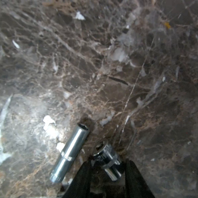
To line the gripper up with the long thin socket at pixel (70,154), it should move 0.029 m to the left and 0.014 m up.
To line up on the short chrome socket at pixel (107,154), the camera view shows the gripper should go up.
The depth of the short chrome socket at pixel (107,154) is 0.090 m.
